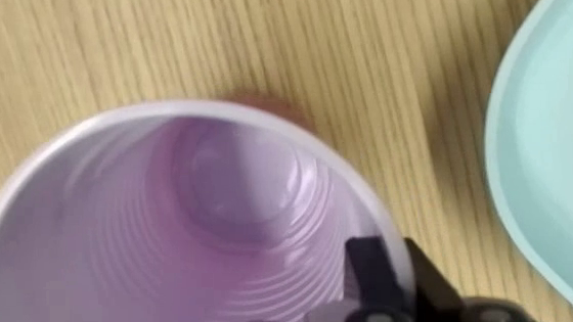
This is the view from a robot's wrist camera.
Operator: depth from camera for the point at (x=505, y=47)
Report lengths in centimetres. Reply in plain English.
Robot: From the lens, the point at (x=505, y=47) is about 26.4 cm away.
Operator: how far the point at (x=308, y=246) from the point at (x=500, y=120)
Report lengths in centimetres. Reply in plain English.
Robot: As the crow flies, the point at (x=308, y=246) to the point at (x=500, y=120) is 7.6 cm.
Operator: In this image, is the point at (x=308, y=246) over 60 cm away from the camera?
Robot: No.
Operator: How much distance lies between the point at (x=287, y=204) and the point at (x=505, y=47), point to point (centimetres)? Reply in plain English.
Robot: The point at (x=505, y=47) lies at a distance from the point at (x=287, y=204) of about 9.2 cm.
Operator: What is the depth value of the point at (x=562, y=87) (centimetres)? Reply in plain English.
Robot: The depth of the point at (x=562, y=87) is 26.5 cm.
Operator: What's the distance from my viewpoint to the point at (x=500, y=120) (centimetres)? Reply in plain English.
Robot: Looking through the camera, the point at (x=500, y=120) is about 24.5 cm away.
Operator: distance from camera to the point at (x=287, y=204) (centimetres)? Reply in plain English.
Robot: The camera sees the point at (x=287, y=204) at a depth of 26.6 cm.
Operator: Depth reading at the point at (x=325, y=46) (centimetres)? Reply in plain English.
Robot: Seen from the camera, the point at (x=325, y=46) lies at a depth of 26.8 cm.
